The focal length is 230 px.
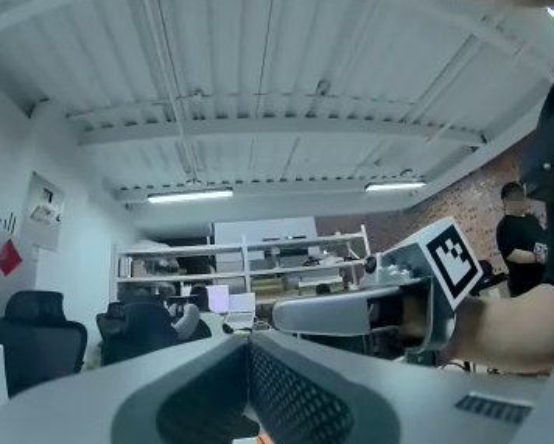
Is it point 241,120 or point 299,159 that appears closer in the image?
point 241,120

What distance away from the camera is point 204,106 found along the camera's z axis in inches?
121.70

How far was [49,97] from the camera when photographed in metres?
2.022

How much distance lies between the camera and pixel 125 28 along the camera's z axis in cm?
168.6

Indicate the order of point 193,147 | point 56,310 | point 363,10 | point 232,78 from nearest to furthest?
point 56,310 → point 363,10 → point 232,78 → point 193,147

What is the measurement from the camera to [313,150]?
4591mm

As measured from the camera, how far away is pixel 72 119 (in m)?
2.484

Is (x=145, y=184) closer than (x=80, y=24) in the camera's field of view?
No

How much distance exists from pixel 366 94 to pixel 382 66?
0.543 meters

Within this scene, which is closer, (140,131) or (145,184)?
(140,131)

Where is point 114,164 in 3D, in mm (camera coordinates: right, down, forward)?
(-3153, -1123, 3876)

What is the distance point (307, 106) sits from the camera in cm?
340.8

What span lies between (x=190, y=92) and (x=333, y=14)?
6.616ft

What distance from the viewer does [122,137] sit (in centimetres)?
296.5

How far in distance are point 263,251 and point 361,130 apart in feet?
10.786

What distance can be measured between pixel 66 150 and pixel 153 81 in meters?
1.627

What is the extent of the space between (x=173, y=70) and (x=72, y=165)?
6.769ft

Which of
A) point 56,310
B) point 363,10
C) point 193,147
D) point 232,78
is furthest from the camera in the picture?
point 193,147

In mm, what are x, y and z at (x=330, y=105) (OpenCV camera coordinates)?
(867, -1825, 3439)

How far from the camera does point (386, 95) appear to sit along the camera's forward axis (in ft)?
10.897

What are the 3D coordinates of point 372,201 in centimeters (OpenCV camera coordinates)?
(291.0, -60.2, 693.2)

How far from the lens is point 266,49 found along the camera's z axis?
7.731ft

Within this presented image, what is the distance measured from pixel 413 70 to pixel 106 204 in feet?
19.427
